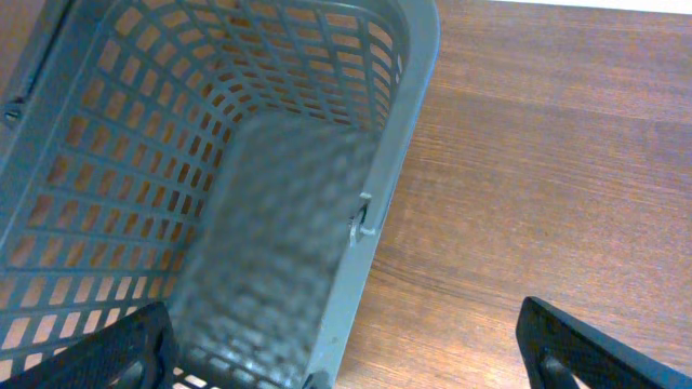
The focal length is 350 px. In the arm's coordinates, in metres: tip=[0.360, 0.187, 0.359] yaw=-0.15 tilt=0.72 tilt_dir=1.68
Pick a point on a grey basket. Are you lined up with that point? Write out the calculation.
Grey basket: pixel (193, 107)
Going straight down, the gripper lands at: (406, 287)
Gap right in the picture ≈ -0.241 m
Gap up in the picture ≈ 0.207 m
Picture right, in the arm's axes = (cos(yaw), sin(yaw)) = (cos(-0.15), sin(-0.15)) = (0.989, -0.149)
Picture up, in the arm's axes = (-sin(yaw), cos(yaw)) = (0.149, 0.989)
Move = gap right × picture right + gap up × picture up = -0.241 × (0.989, -0.149) + 0.207 × (0.149, 0.989) = (-0.208, 0.241) m
Goal = tip + move = (0.360, 0.187) + (-0.208, 0.241) = (0.152, 0.428) m
Length of the move = √((-0.208)² + 0.241²) = 0.318 m
Lined up (within 0.02 m)? 0.318 ≥ 0.02, so no
